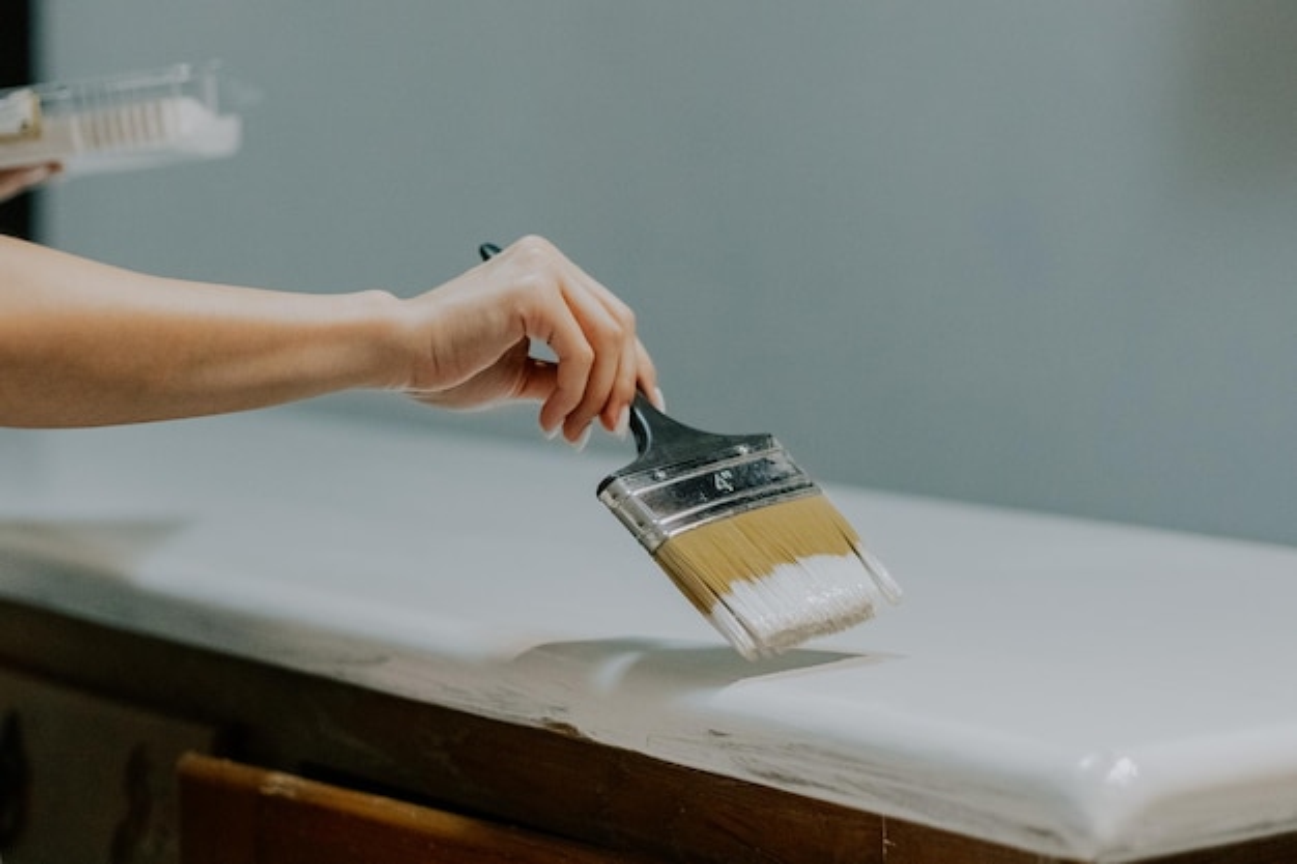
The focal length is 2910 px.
Operator: Confirm or deny: the black brush handle is wider than 0.014 meters. (Y/N)
Robot: Y
Operator: I need the length of the paintbrush at pixel (742, 531). In m, please. A rough figure will do.
Robot: 0.3
Operator: In this picture, how far from the camera is the black brush handle, in m? A rough figure will do.
Robot: 1.6
Operator: Determine the physical width of the paintbrush at pixel (742, 531). In m, please. A rough figure will do.
Robot: 0.1
Operator: What is the real-world size of the metal ferrule at its longest, in m? A rough figure will do.
Robot: 0.1
Operator: In this picture, how far from the camera is the yellow brush bristle, in m? A rough figure will do.
Robot: 1.5
Operator: Estimate how far from the lens the paintbrush at pixel (742, 531) is. In m, please. A rough figure will do.
Robot: 1.5
